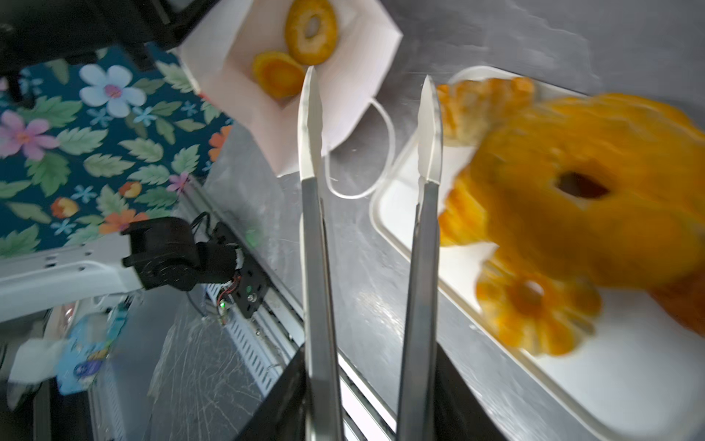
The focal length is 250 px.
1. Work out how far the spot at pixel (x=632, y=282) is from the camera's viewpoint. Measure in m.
0.14 m.
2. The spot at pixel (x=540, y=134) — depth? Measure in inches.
7 in.
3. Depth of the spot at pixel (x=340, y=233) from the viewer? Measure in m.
0.36 m.
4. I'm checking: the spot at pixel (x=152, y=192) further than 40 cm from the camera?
Yes.
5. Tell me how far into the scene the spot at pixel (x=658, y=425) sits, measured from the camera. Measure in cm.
18 cm.
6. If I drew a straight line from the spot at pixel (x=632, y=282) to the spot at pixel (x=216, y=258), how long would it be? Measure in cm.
47 cm.
